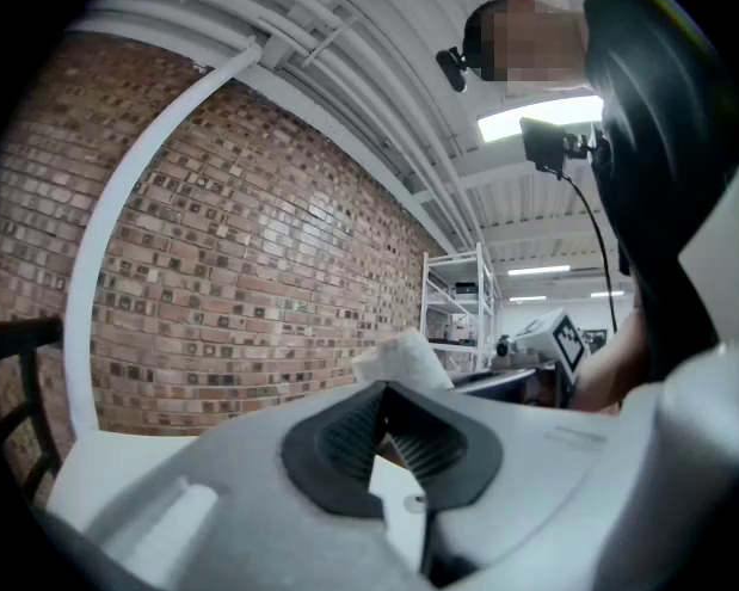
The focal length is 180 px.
- Is the spot at (294, 183) at less than 190 centimeters from the camera?
Options: Yes | No
- Yes
- What's the depth of the spot at (450, 241) in this frame?
Options: 310.8 centimeters | 611.7 centimeters
- 310.8 centimeters
- Where along the depth axis is the spot at (226, 359), counting from the camera?
Options: 62.0 centimeters | 91.0 centimeters
- 62.0 centimeters
- Can you tell if the spot at (533, 248) is more than 200 centimeters away from the camera?
Options: Yes | No
- Yes
- Which is at a greater distance from the camera, the spot at (437, 189) or the spot at (325, 177)?
Options: the spot at (437, 189) | the spot at (325, 177)
- the spot at (437, 189)
- Determine whether the spot at (233, 244) is located at a distance greater than 40 centimeters from the camera.
Options: No | Yes
- Yes
